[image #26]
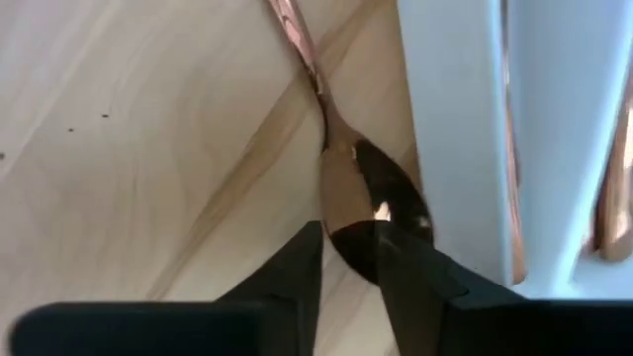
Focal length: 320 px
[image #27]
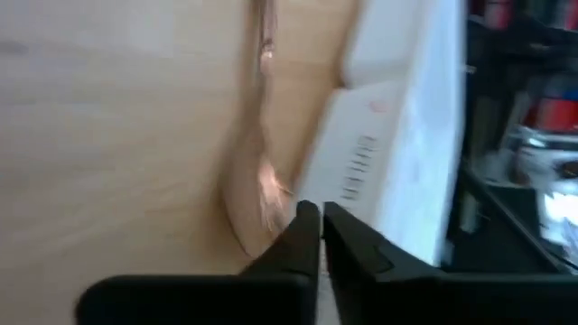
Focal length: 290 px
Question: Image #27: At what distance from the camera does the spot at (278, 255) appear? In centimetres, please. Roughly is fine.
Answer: 7 cm

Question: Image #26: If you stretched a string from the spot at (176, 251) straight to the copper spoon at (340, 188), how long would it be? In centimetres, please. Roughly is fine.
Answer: 6 cm

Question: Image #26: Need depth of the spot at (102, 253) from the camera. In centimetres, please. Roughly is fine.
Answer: 9 cm

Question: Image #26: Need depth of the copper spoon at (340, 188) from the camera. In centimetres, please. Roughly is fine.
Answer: 11 cm

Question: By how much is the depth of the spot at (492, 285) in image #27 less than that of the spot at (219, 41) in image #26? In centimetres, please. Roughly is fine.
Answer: 6 cm

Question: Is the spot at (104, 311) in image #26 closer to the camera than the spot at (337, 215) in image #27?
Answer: yep

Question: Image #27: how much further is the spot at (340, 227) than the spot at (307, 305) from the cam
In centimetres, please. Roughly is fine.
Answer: 4 cm

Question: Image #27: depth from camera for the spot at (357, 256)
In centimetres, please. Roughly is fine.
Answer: 6 cm

